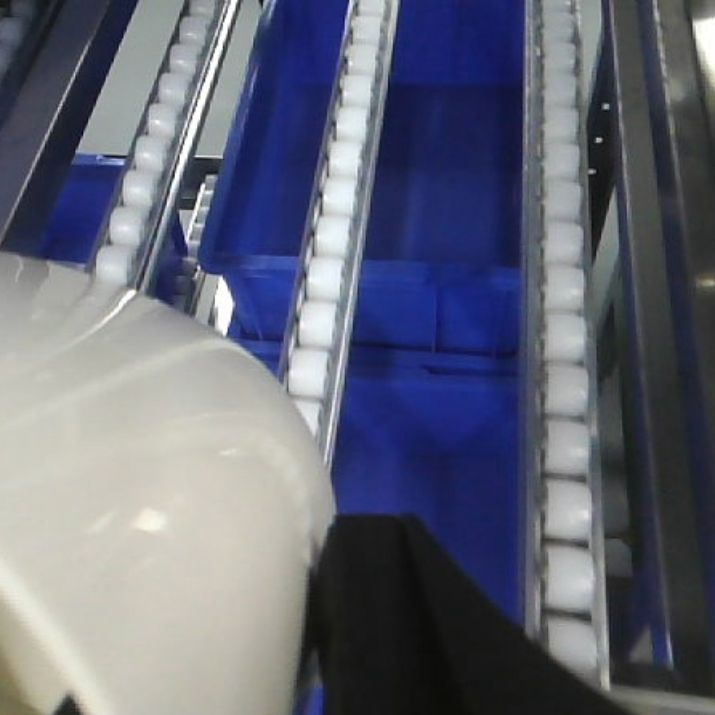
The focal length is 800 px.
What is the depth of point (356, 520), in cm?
11.3
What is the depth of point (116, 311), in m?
0.112
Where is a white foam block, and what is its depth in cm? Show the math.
Position in the image: (568, 497)
Opposite edges: (567, 481), (567, 539)
Size in the image = 539 - 481 = 58 px
True size ≈ 3.1 cm
Distance from the camera = focal length · true size / size in the image = 800 · 3.1 / 58 = 42.8 cm
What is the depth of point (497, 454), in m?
0.956
